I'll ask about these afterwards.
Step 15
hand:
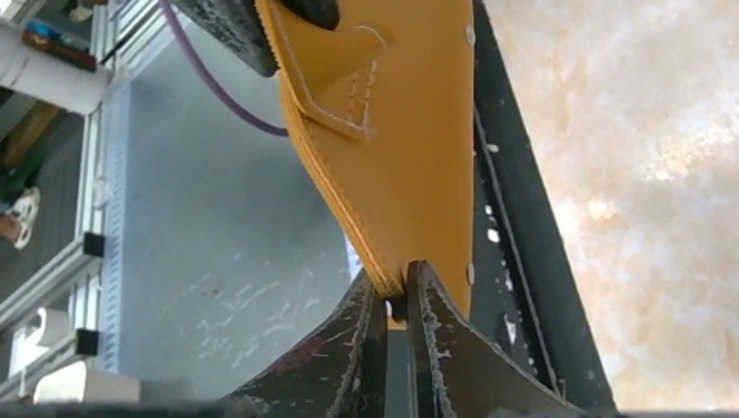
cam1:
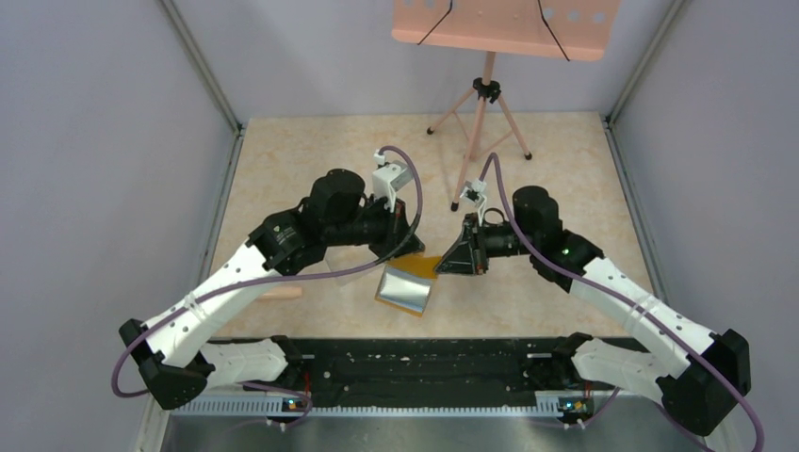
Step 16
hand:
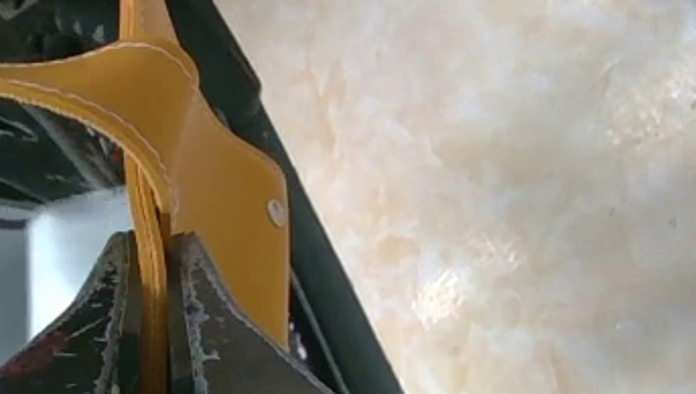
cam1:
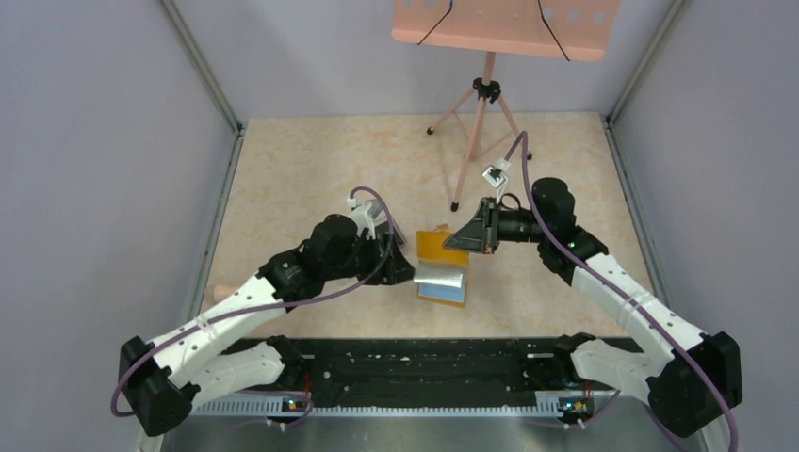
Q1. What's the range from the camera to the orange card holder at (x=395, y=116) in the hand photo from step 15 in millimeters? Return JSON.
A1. {"result_mm": 139}

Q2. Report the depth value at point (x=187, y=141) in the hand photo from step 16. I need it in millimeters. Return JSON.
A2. {"result_mm": 151}

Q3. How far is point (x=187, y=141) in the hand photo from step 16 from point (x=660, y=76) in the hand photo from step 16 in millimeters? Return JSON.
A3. {"result_mm": 259}

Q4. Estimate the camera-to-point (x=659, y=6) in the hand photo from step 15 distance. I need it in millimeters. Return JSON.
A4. {"result_mm": 387}

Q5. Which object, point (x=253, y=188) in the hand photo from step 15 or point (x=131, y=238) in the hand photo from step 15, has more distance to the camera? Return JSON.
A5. {"result": "point (x=131, y=238) in the hand photo from step 15"}

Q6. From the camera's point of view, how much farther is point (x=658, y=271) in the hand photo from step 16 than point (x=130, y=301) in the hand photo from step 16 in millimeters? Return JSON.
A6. {"result_mm": 240}

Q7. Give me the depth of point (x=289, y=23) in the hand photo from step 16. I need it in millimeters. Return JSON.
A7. {"result_mm": 505}

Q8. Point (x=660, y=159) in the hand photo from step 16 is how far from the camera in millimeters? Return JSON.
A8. {"result_mm": 355}

